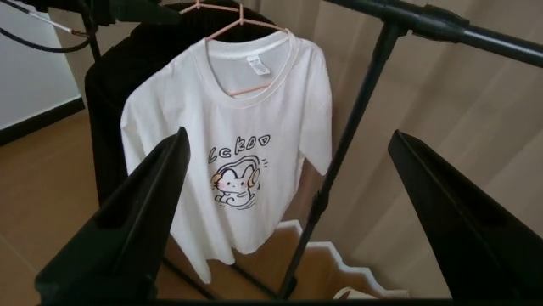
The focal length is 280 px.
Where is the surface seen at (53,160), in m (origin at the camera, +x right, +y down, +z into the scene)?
(-1.156, 0.041, 1.444)

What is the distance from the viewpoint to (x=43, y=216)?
1.24 metres

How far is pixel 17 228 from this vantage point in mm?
1192

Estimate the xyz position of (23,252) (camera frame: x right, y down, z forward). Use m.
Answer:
(-1.028, 0.419, 1.127)

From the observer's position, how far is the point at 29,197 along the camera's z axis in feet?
4.23

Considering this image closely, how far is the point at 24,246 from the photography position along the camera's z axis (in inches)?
45.01

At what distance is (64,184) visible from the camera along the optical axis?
4.435 feet

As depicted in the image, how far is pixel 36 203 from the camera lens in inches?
50.14

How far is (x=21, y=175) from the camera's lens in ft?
4.46

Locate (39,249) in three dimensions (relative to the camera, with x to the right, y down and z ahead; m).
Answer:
(-0.973, 0.410, 1.142)

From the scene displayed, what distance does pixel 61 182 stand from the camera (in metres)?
1.36

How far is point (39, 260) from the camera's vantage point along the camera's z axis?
3.651 ft
